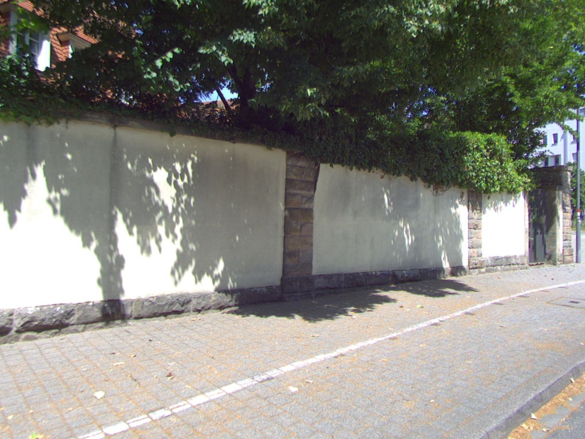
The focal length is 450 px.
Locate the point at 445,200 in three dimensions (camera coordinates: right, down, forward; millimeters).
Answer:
(3233, -402, 9837)

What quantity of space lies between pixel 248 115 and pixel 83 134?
3309mm

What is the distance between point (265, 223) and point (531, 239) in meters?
9.24

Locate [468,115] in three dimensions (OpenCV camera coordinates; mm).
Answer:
(5076, -2898, 13425)

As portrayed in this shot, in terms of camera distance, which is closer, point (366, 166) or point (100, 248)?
point (100, 248)

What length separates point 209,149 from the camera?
6.08m

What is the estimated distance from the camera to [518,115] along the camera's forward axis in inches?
514

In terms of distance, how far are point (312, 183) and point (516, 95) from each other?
7430 millimetres

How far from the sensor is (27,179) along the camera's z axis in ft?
14.9

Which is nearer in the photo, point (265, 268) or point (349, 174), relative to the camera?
point (265, 268)

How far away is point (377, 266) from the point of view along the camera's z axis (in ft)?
27.5

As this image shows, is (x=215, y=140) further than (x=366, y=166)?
No

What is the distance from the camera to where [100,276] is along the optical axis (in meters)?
5.05

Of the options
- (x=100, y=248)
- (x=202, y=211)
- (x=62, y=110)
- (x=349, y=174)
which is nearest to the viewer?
(x=62, y=110)

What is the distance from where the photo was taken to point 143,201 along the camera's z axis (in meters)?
5.42

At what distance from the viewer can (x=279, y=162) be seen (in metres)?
6.86

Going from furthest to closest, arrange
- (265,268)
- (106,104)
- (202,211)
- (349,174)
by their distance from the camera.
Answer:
1. (349,174)
2. (265,268)
3. (202,211)
4. (106,104)

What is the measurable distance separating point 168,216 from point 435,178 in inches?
230

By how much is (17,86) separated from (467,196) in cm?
906

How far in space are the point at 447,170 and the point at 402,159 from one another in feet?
4.51

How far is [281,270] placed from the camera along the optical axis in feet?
22.6

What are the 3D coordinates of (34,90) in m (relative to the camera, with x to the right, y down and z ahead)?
(-3.28, -1.57, 5.40)

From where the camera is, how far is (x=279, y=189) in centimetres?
687
